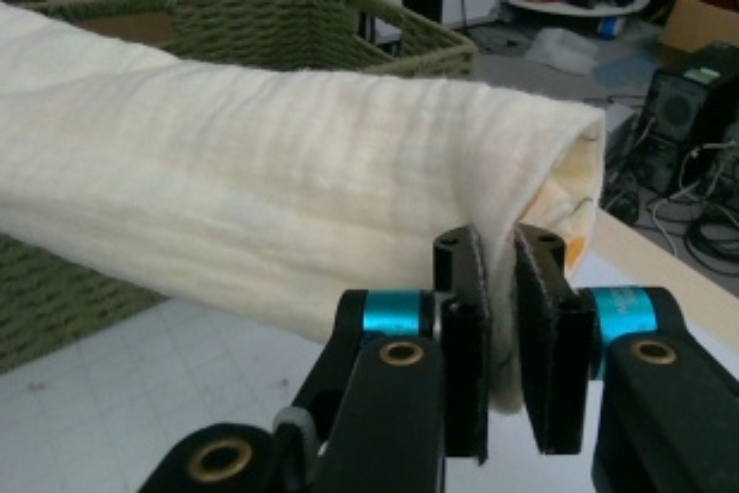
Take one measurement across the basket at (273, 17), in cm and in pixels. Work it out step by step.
Real span ≈ 32.3 cm
Opposite edges: (29, 8), (438, 25)
Span in the image = √((438 − 29)² + (25 − 8)²) = 409 px
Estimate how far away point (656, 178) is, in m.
1.602
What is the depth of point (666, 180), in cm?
158.3
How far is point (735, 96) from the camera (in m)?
1.497
